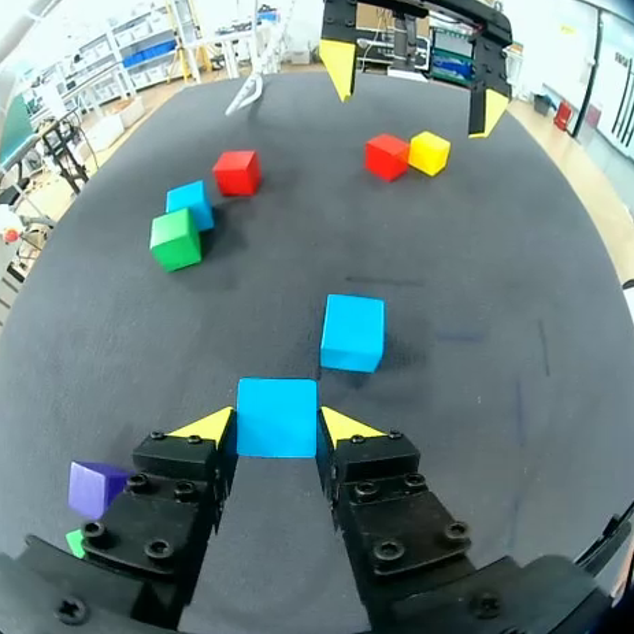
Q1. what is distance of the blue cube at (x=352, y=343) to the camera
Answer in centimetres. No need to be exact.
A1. Roughly 13cm.

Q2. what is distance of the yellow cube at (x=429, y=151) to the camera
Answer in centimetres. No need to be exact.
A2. Roughly 22cm.

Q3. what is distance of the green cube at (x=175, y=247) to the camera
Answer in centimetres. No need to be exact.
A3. Roughly 19cm.

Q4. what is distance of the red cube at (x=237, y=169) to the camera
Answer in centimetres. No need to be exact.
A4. Roughly 21cm.

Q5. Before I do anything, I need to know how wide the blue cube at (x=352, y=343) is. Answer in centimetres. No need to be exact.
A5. Roughly 3cm.

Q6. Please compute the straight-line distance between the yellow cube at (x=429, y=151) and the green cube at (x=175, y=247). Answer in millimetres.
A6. Roughly 234mm.

